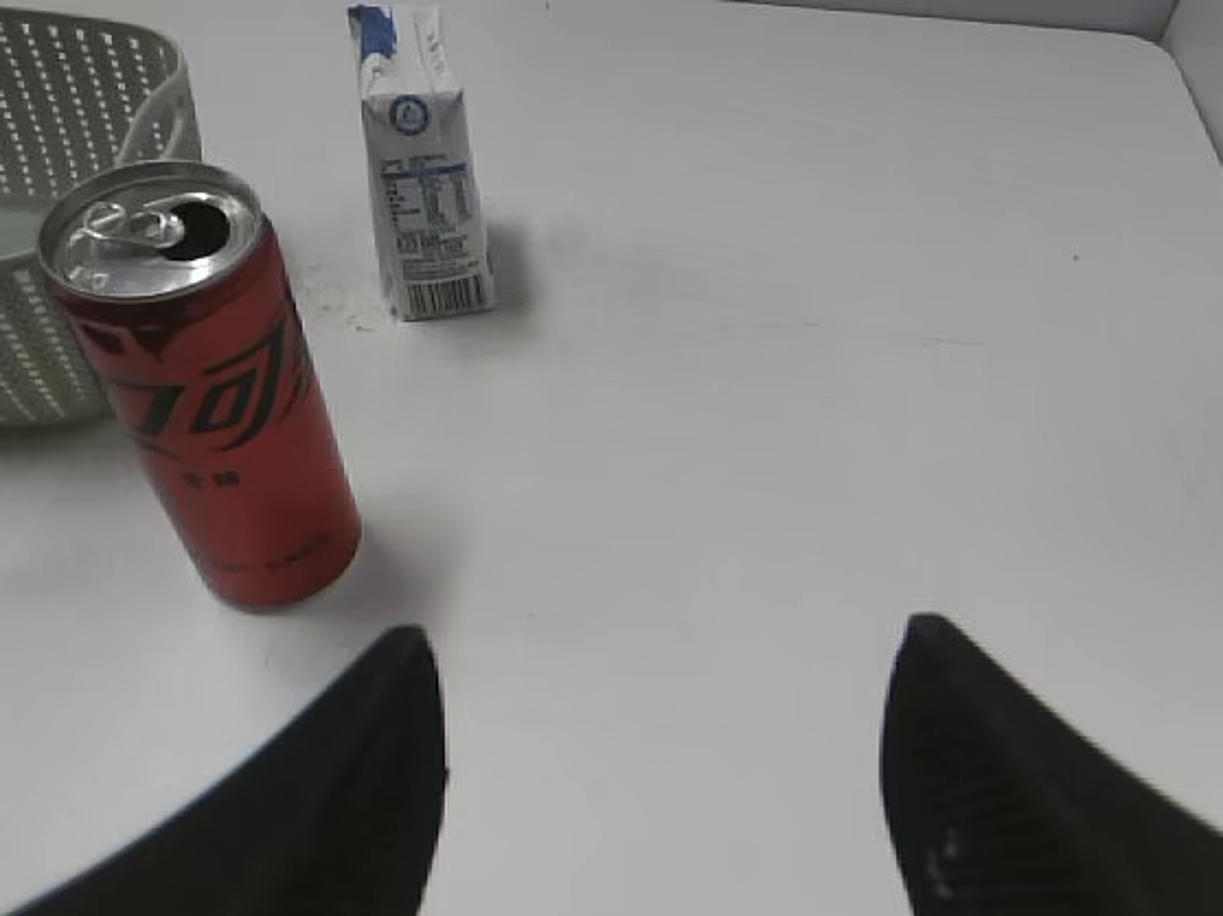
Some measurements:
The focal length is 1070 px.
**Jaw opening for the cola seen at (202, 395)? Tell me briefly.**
The span of the cola seen at (202, 395) from edge to edge is 5.4 centimeters.

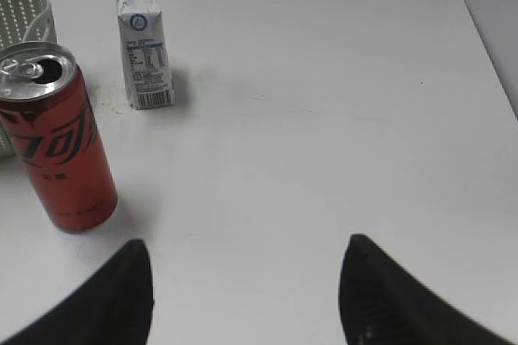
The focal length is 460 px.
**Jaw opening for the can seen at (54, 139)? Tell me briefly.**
The span of the can seen at (54, 139) from edge to edge is 5.4 centimeters.

